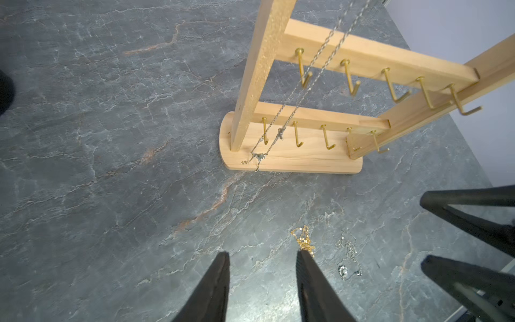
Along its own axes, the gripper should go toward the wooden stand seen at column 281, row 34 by 1 centimeter to the right and 10 centimeters up.
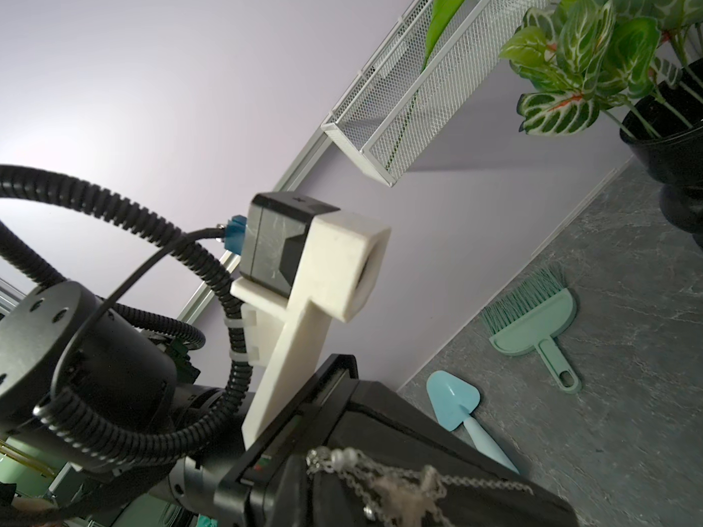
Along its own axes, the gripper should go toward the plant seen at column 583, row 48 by 21 centimeters to the right and 12 centimeters up.
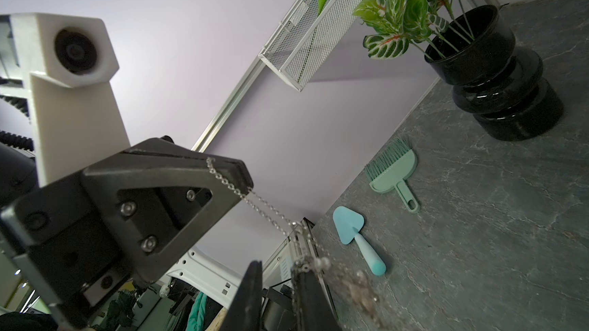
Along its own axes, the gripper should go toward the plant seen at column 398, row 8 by 16 centimeters to the right and 10 centimeters up.
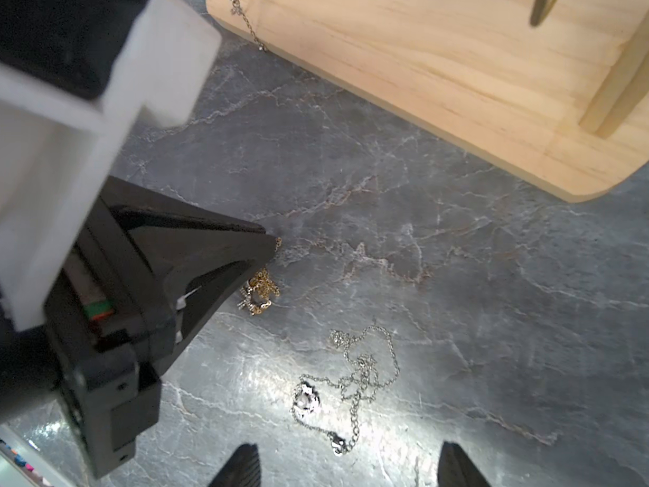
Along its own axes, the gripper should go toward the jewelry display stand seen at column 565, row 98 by 9 centimeters to the right and 8 centimeters up.
